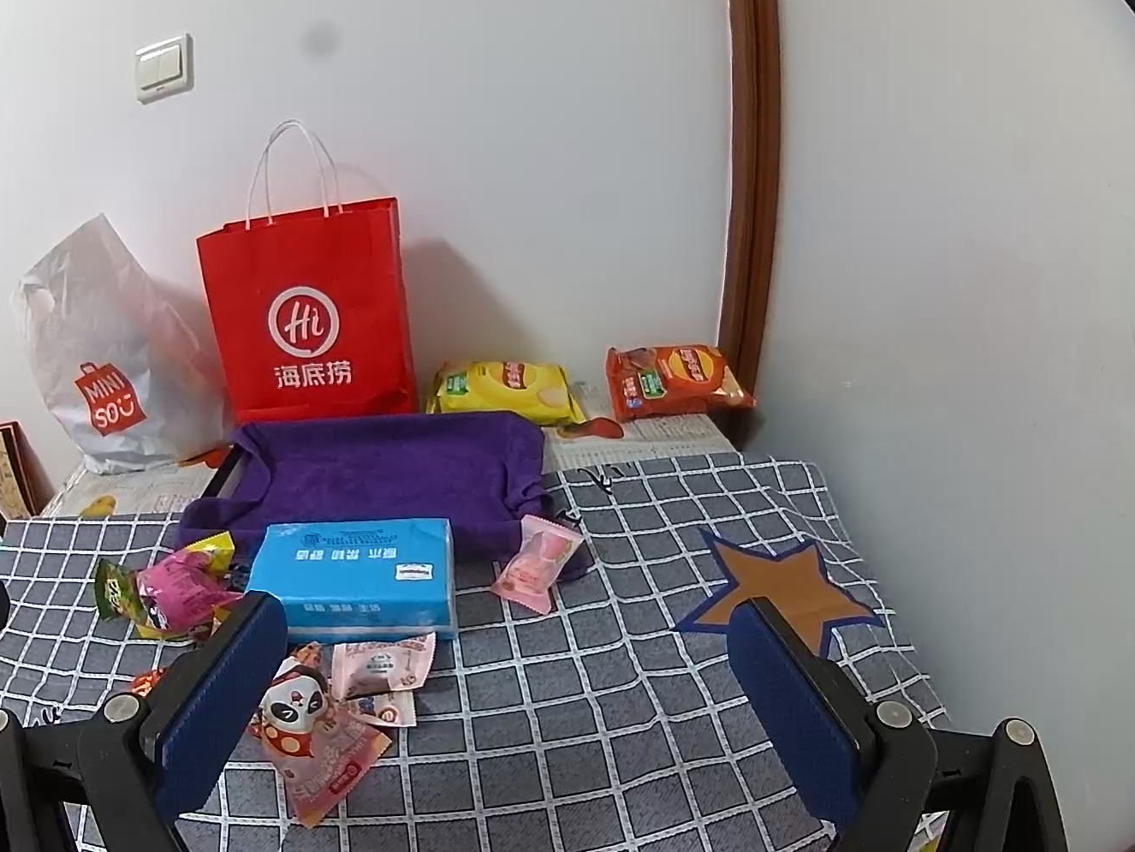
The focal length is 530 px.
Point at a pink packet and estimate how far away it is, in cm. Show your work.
Position in the image: (546, 543)
Opposite edges: (519, 602), (555, 523)
Size in the image = sqrt((555 - 519)**2 + (602 - 523)**2) = 87 px
Actual size ~ 7.0 cm
Depth = focal length * actual size / size in the image = 530 * 7.0 / 87 = 42.6 cm
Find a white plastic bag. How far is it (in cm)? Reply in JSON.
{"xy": [133, 384], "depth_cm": 51.0}
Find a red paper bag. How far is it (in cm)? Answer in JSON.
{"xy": [304, 291], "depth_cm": 53.2}
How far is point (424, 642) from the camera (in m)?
0.364
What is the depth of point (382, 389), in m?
0.601
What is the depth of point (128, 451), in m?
0.554
